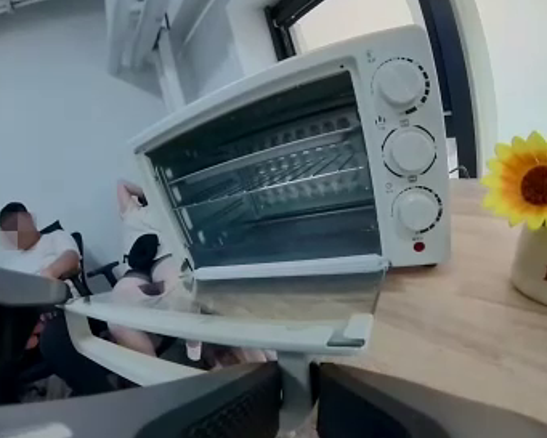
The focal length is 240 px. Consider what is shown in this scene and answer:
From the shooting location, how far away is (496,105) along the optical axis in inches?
24.77

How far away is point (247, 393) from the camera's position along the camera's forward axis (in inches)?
2.96

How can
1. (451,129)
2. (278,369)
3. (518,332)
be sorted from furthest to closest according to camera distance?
(451,129) → (518,332) → (278,369)

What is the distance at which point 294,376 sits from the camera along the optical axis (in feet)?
0.316

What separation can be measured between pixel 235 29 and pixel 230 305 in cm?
141.9

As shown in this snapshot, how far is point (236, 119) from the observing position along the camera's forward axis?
0.298 metres

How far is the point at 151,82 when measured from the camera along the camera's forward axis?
6.109 ft

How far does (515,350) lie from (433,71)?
25.4cm

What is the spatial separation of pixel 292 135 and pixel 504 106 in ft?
2.998

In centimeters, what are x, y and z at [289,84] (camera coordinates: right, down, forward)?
(1.4, -14.1, 23.8)

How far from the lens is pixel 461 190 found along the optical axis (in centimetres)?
48.5

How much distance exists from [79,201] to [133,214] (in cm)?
66.3

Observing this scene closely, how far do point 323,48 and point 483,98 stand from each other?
0.872 m

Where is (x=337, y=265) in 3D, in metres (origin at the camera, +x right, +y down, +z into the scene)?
(0.080, 0.058, 0.291)

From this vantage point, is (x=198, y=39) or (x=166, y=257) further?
(x=198, y=39)

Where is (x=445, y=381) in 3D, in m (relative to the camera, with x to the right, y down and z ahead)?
(0.129, 0.123, 0.132)

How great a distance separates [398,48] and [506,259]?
0.907ft

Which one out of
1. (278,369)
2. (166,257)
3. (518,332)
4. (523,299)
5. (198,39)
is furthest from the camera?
(198,39)

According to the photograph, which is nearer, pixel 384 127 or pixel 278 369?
pixel 278 369

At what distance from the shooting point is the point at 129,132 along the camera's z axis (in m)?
1.794

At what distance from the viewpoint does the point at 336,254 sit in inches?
12.17

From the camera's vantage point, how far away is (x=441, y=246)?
0.736 ft

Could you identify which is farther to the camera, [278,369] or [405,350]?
[405,350]
